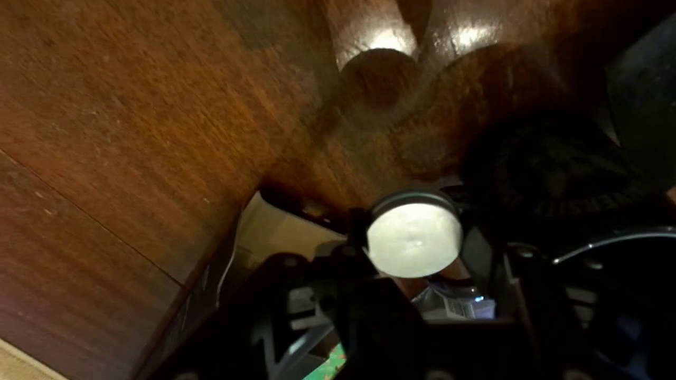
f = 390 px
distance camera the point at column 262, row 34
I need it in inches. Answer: 7.3
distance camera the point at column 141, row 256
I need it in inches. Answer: 11.5
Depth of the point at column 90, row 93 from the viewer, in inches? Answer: 8.0
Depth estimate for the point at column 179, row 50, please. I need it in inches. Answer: 7.4
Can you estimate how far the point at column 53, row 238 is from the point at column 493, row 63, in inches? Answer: 12.1
